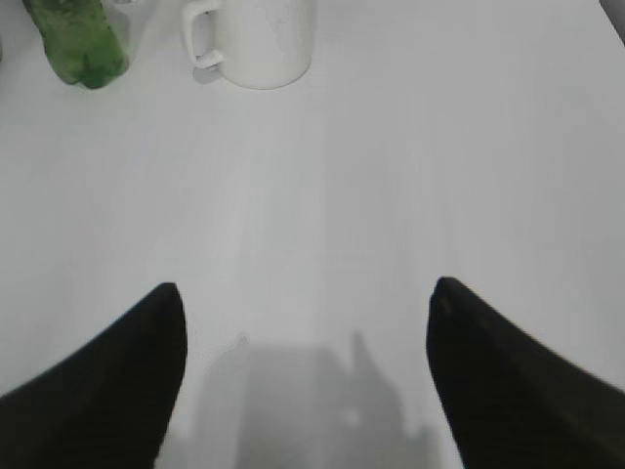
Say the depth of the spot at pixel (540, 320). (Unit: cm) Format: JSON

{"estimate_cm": 30}

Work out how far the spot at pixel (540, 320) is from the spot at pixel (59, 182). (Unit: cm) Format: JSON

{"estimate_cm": 35}

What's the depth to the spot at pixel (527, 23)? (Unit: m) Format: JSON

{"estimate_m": 0.48}

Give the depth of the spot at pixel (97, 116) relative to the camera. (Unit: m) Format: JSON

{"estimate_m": 0.41}

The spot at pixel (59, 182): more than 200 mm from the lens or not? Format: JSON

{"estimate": true}

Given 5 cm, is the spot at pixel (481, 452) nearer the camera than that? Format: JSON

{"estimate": false}

